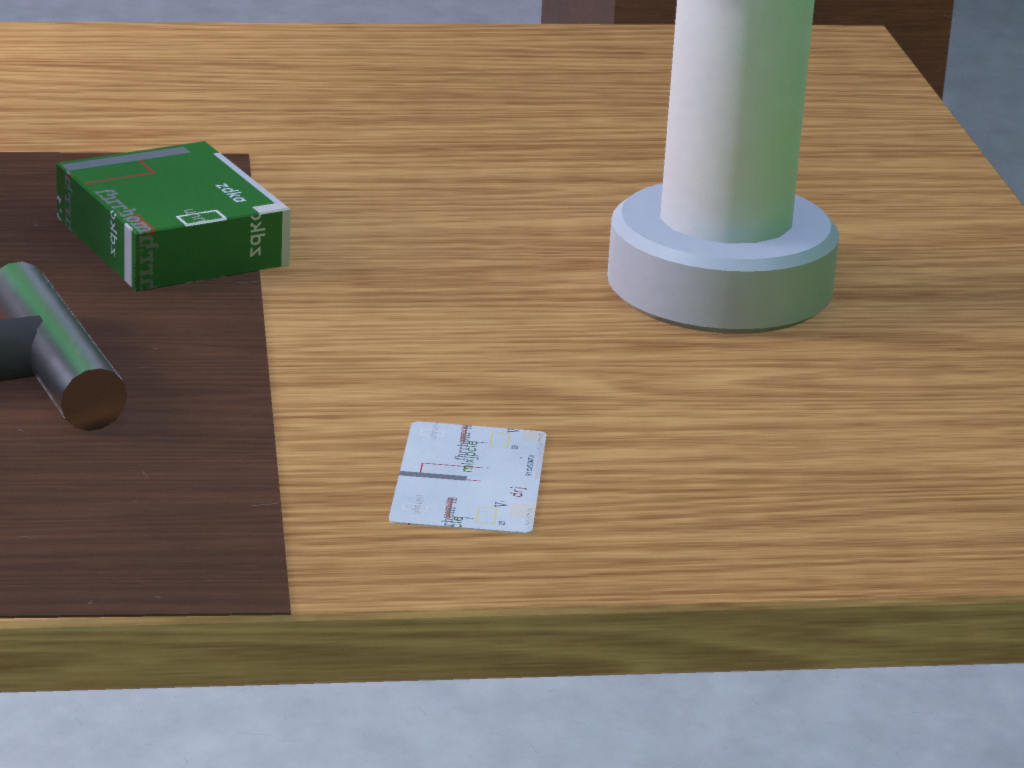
The estimated depth of the box near (172, 215) from the camera is 129 centimeters.
Taking depth into account, the surface at (148, 439) and the card near (469, 478) are 13 centimeters apart.
The range from the camera to the card near (469, 478) is 114 centimeters.
The surface at (743, 749) is farther from the camera than the surface at (829, 276) by 105 centimeters.
